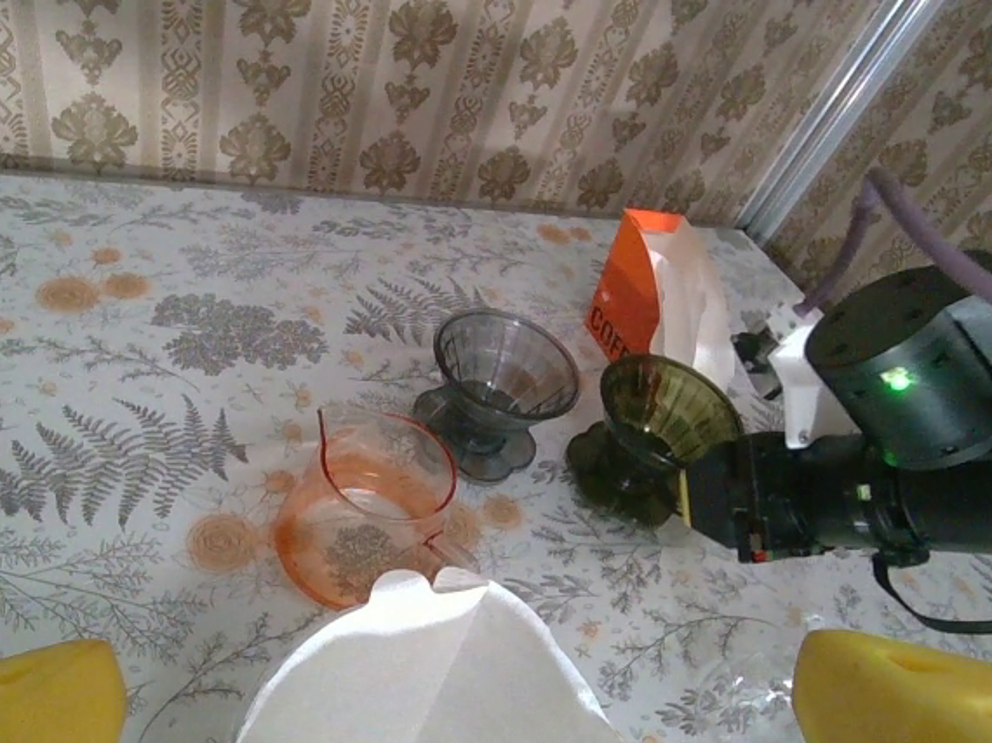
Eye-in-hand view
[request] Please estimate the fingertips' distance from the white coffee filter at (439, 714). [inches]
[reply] 5.4
